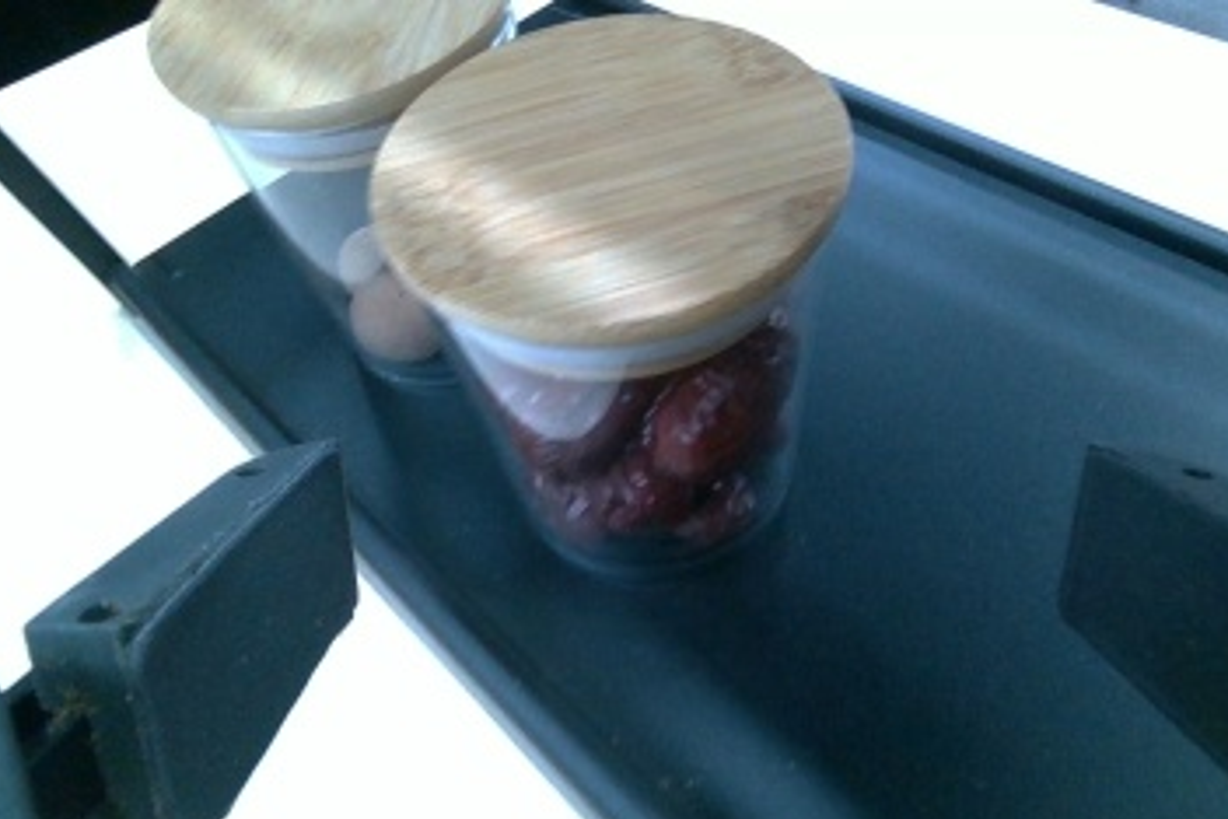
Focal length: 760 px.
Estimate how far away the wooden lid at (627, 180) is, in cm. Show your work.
Physical size ≈ 6.5 cm
Endpoints: (372, 180), (848, 180)
Apparent size = 848 - 372 = 476 px
Depth = focal length · physical size / apparent size = 760 · 6.5 / 476 = 10.4 cm
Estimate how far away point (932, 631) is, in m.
0.151
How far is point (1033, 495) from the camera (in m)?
0.166
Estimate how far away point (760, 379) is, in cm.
12.4
